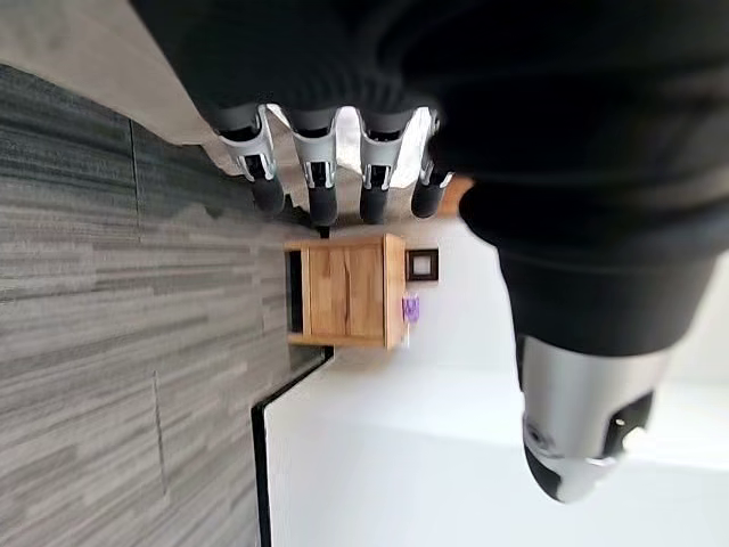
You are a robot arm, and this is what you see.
Prompt: Which is at less depth: the surface at x=73, y=294 or the surface at x=322, y=116? Answer in JSON.
Response: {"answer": "surface at x=322, y=116"}

Prompt: Checking: how far is the surface at x=193, y=181 from my camera right now? (in centimetres) Answer in JSON.
Response: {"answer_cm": 88.1}

Prompt: Need to know the nearer one: the surface at x=365, y=65 or the surface at x=328, y=197. Answer in JSON.
Response: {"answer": "surface at x=365, y=65"}

Prompt: What's the depth of the surface at x=398, y=481 in this frame? (in centimetres) Answer in JSON.
Response: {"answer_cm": 99.1}

Prompt: What distance separates the surface at x=328, y=197 from the surface at x=322, y=116? (in centimetres) Answer in JSON.
Response: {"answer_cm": 6.6}

Prompt: What's the z-distance of the surface at x=395, y=456 from the camera? (in centimetres) Answer in JSON.
Response: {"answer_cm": 98.7}

